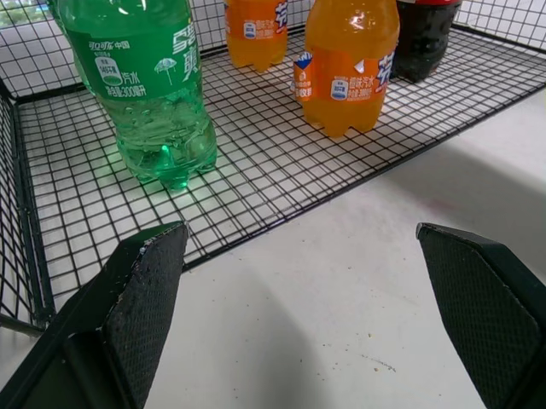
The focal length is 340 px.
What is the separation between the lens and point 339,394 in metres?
0.136

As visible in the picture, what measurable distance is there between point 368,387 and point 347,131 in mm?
196

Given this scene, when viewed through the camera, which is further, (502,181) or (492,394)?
(502,181)

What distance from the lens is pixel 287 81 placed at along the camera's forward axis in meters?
0.348

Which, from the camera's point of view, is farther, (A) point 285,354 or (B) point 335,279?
(B) point 335,279

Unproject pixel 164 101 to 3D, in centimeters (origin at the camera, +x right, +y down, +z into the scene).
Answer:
(-5.9, -5.7, 18.3)

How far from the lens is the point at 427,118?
0.285 m

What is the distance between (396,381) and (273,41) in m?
0.304

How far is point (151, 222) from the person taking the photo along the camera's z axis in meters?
0.213

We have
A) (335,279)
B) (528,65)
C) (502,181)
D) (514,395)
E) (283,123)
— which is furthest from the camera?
(528,65)

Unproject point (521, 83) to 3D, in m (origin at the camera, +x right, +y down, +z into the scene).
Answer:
(0.239, -0.118, 0.319)

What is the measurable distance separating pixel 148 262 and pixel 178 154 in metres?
0.145

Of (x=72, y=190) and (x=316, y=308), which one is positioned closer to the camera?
(x=316, y=308)

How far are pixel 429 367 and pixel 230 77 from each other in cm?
32.1

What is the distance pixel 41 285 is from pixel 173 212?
0.268ft

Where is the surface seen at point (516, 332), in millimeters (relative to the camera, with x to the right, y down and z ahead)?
(46, 24, 63)

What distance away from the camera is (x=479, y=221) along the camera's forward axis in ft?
0.657

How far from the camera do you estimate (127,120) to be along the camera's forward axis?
0.620 ft

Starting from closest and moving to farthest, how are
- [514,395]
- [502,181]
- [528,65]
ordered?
[514,395]
[502,181]
[528,65]

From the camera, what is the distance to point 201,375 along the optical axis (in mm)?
142

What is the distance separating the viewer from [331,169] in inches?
9.54

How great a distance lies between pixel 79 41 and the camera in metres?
0.161
